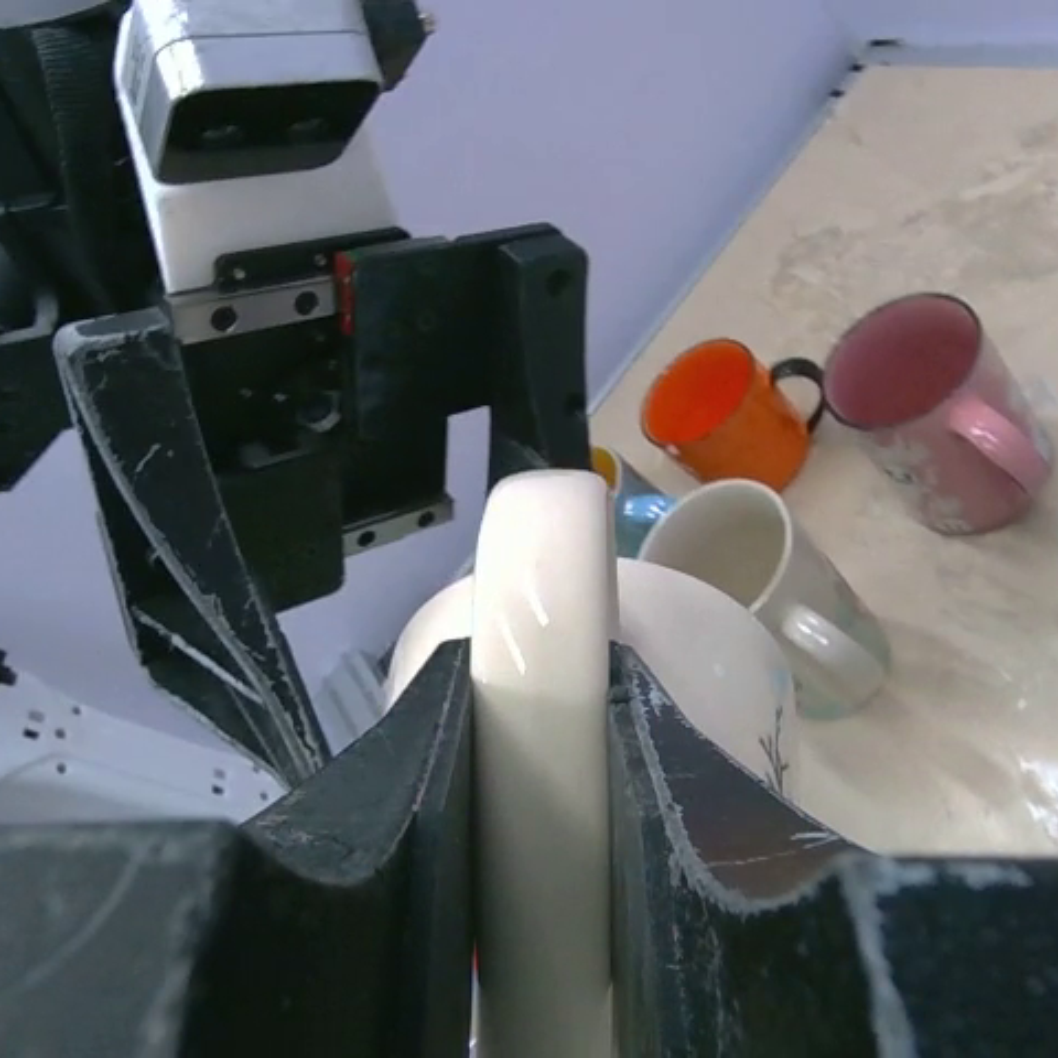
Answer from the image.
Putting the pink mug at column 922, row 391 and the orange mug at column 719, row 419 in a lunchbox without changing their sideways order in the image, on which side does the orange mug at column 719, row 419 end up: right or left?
left

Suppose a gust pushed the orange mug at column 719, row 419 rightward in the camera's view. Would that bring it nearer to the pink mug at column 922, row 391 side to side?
yes

